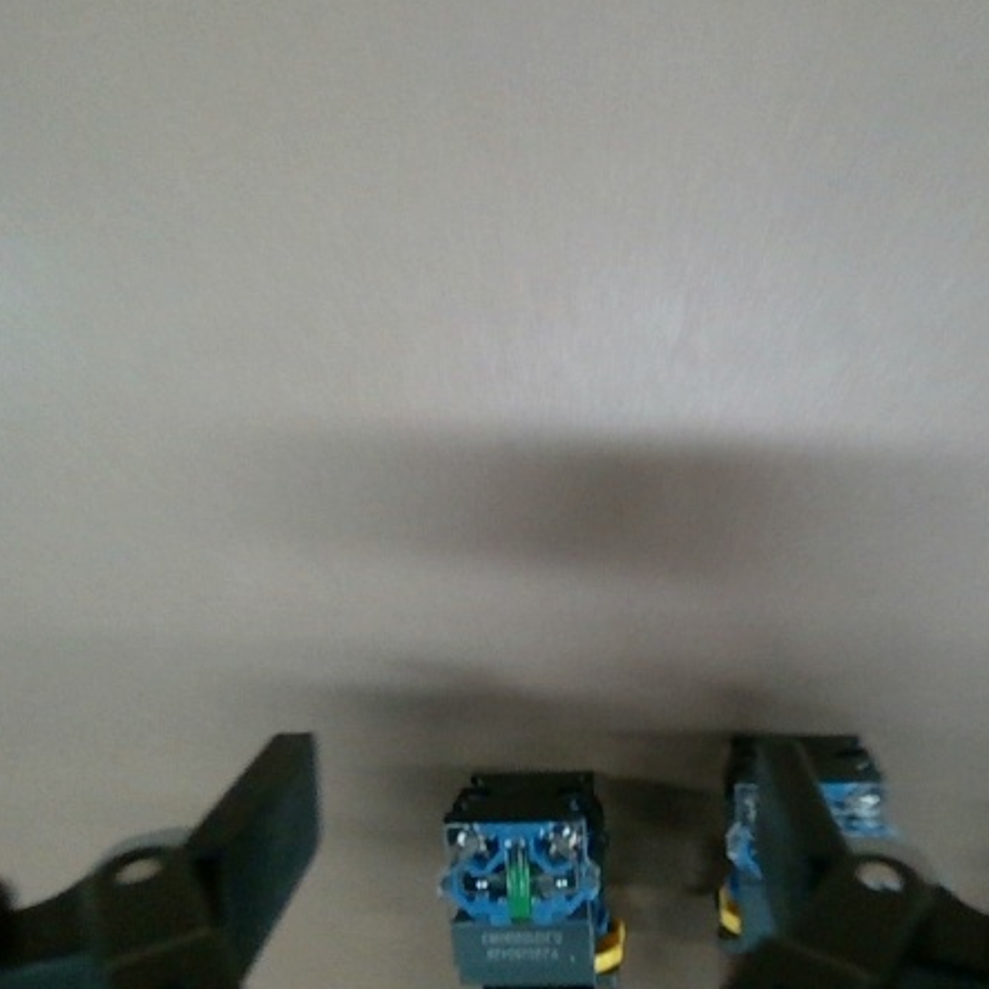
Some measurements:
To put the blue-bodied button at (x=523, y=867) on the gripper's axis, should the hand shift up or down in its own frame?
down
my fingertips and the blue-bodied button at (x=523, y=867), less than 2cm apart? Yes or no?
no
